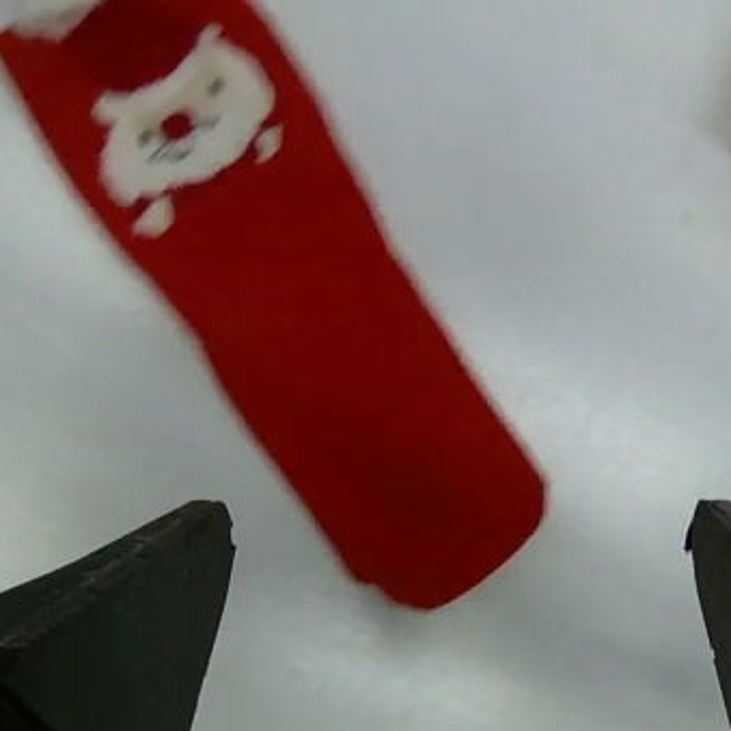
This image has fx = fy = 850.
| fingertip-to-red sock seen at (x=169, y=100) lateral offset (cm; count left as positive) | 10.0 |
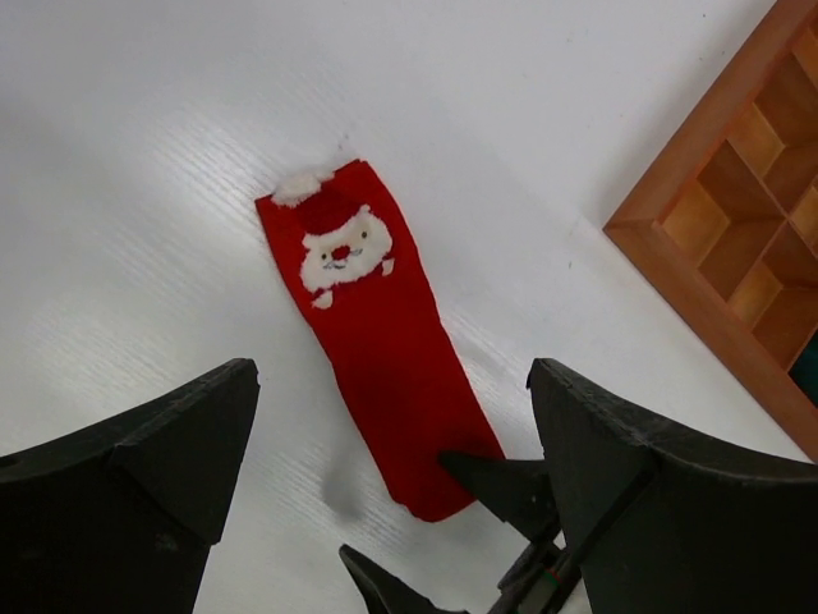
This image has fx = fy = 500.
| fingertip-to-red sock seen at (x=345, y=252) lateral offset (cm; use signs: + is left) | 3.5 |
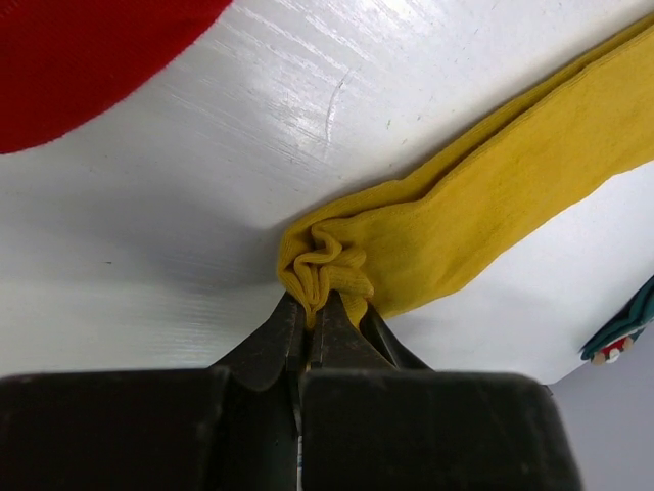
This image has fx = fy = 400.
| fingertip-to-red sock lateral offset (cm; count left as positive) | 3.8 |
